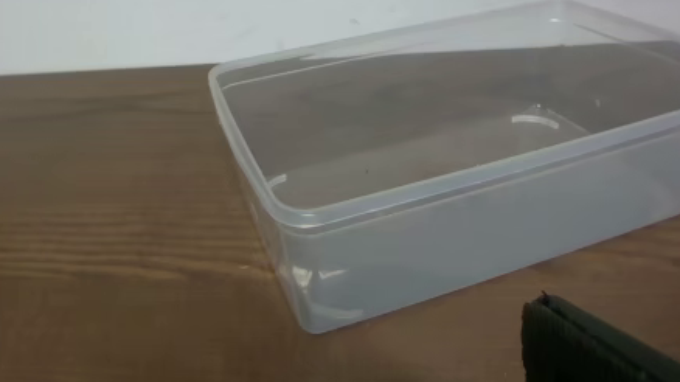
Q: How much does the wrist need to advance for the fingertips to be even with the container near (458,145)?
A: The gripper's remaining advance to be level with the container near (458,145) is 0.315 m.
Q: Which way is the container near (458,145) from the fingertips, left or right, and how far?
A: The lateral offset of the container near (458,145) from the gripper fingertips is 0.154 m right.
